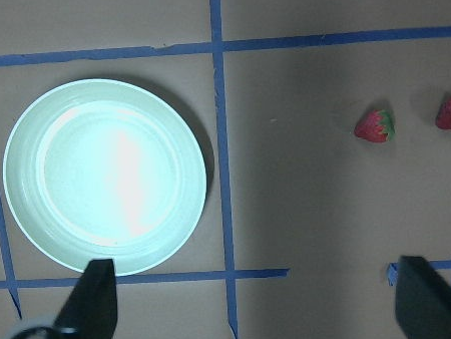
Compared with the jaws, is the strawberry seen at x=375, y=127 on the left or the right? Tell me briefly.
From what I can see, right.

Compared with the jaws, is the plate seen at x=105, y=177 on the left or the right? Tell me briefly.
From what I can see, left.

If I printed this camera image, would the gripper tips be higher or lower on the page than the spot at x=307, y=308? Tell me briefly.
In the camera image, the gripper tips appear higher than the spot at x=307, y=308.

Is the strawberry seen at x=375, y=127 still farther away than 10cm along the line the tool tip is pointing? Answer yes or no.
Yes

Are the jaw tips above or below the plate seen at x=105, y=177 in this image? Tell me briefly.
In the image, the jaw tips are below the plate seen at x=105, y=177.

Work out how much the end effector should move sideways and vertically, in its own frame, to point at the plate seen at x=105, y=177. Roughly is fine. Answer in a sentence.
Go 13cm to the left and 5cm down.

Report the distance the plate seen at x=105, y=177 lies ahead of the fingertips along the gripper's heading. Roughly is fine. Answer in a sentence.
It's 30cm.

